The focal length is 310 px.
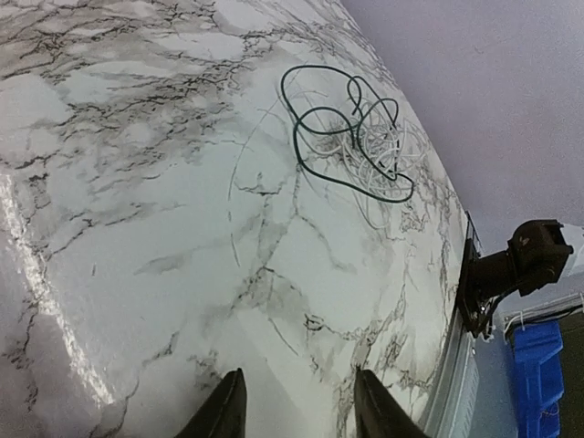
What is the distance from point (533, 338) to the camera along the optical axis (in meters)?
0.500

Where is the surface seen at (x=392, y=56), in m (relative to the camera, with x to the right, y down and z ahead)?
(0.192, -0.342, 0.539)

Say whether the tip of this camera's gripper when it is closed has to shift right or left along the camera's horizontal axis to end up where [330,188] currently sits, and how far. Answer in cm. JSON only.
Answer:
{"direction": "right", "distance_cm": 2.1}

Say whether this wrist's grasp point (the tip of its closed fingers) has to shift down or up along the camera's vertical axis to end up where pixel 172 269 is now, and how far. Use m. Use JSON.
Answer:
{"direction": "up", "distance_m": 0.037}

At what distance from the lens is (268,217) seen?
148 millimetres

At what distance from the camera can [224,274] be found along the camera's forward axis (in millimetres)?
119

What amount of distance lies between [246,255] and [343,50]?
33.0 centimetres

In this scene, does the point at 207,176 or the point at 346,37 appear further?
the point at 346,37

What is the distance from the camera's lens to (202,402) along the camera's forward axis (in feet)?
0.300

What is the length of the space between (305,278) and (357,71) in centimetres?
30.4

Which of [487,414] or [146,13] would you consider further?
[487,414]

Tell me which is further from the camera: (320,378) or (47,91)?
(320,378)

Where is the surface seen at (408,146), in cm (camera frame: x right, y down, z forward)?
(14.7, -10.5, 38.2)

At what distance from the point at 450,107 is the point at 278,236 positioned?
21.14 inches

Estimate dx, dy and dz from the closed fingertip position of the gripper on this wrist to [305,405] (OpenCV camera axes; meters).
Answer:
(0.002, 0.027, 0.029)

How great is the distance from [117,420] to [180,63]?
0.160 metres

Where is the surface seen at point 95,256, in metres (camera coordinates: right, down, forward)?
(-0.065, 0.010, 0.084)

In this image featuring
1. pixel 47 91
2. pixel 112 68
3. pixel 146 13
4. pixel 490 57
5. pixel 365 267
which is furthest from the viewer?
pixel 490 57

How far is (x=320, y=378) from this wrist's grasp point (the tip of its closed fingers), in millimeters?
47

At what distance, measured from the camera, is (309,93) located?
0.748ft

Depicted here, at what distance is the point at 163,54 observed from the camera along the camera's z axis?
13.3cm

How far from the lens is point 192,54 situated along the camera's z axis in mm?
148

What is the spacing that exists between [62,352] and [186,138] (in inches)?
3.93

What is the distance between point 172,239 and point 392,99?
0.416 m

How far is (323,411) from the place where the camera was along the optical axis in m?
0.128

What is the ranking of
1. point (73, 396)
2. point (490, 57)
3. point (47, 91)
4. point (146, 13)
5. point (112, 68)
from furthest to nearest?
1. point (490, 57)
2. point (146, 13)
3. point (112, 68)
4. point (47, 91)
5. point (73, 396)

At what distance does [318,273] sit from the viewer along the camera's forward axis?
0.160m
